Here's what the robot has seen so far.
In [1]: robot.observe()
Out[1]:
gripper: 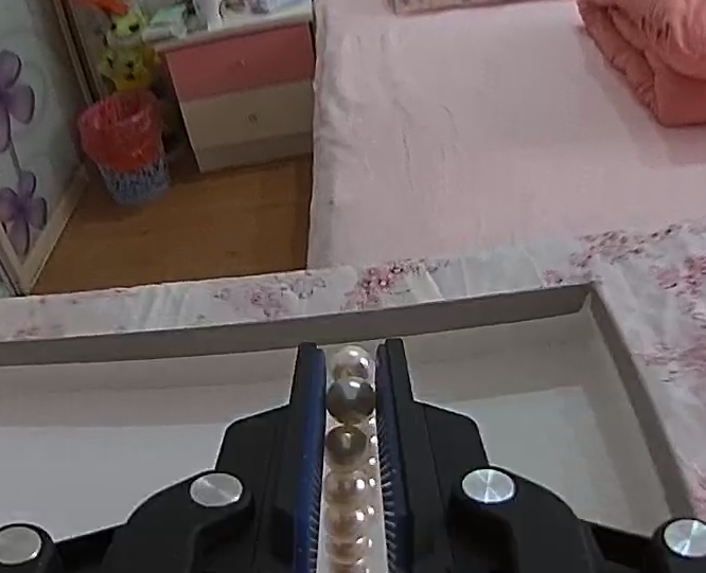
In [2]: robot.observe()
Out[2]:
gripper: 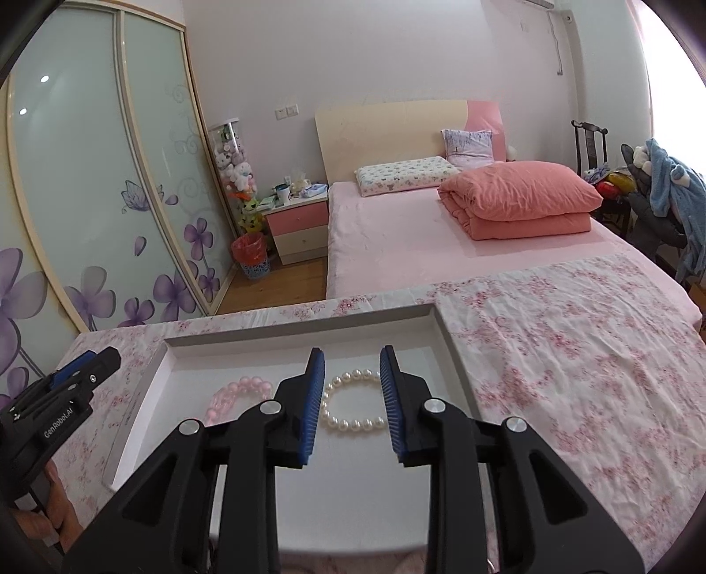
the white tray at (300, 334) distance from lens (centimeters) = 27.4
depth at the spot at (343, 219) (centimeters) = 139.3
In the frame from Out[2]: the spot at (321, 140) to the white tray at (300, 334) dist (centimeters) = 189.3
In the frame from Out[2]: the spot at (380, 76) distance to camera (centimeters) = 158.1
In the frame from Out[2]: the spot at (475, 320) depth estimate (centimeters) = 27.0
